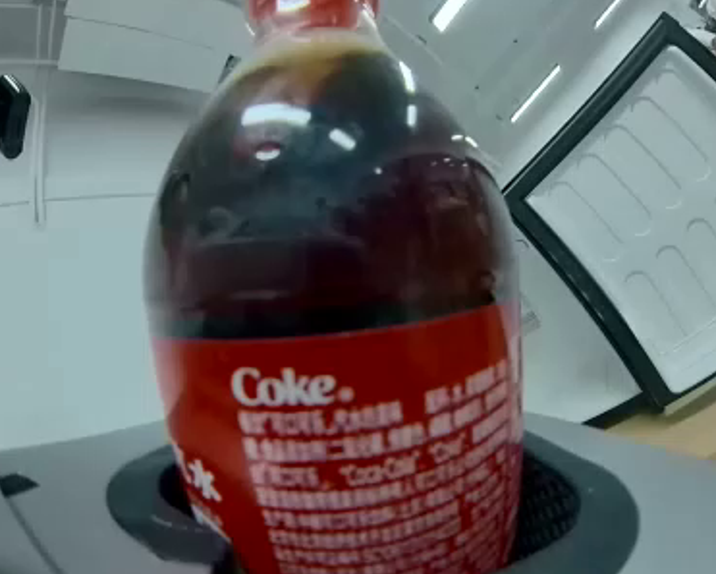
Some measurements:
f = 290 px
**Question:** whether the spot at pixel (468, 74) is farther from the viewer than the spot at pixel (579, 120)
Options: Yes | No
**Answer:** Yes

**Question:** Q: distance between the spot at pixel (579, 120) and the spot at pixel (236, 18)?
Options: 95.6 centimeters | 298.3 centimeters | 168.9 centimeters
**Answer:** 168.9 centimeters

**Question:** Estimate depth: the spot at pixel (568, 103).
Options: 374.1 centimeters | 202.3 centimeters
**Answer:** 374.1 centimeters

